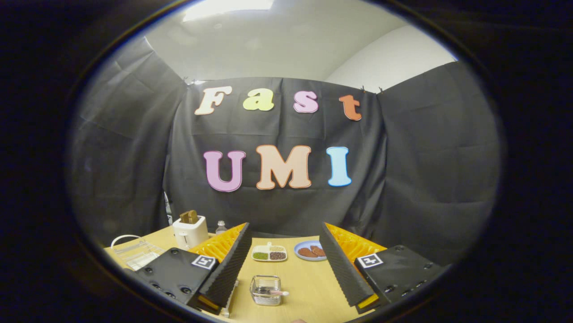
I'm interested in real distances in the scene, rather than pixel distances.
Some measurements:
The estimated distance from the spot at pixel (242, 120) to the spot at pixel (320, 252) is 1066 millimeters.
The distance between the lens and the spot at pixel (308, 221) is 897 millimeters.
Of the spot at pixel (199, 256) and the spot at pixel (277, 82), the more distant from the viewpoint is the spot at pixel (277, 82).
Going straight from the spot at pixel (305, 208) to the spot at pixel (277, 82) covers 1203 millimeters.
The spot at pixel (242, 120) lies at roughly 988 millimeters from the camera.
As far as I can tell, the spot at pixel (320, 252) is 568 millimeters from the camera.
